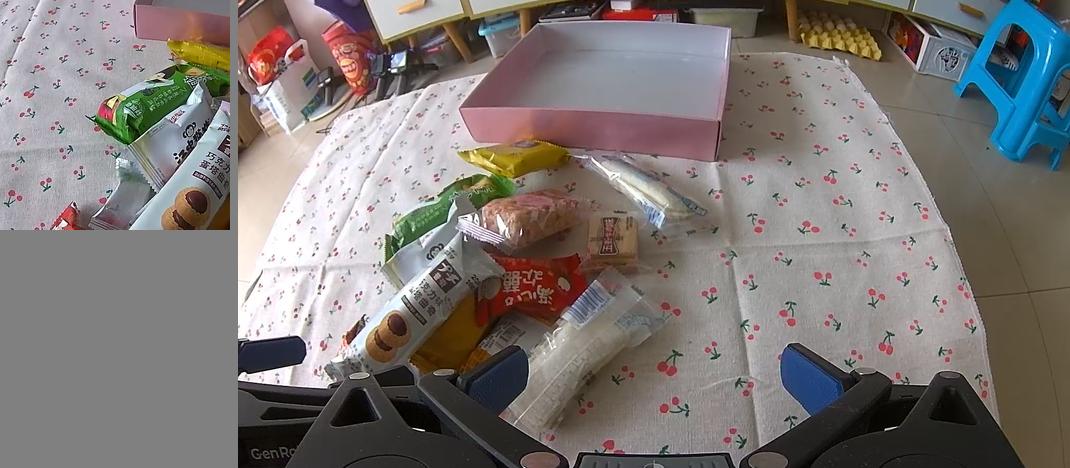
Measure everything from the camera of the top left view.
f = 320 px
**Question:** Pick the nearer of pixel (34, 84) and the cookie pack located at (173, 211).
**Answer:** It's the cookie pack located at (173, 211).

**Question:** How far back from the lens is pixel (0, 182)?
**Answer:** Its depth is about 10.2 inches.

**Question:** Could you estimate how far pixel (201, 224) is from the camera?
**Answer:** It's about 6.5 inches away.

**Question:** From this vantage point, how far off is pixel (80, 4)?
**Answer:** I'd estimate 16.8 inches.

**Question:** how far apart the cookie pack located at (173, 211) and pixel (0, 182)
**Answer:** 6.4 inches or so.

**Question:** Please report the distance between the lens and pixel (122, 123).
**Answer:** 9.1 inches.

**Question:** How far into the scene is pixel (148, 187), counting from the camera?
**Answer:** I'd estimate 8.8 inches.

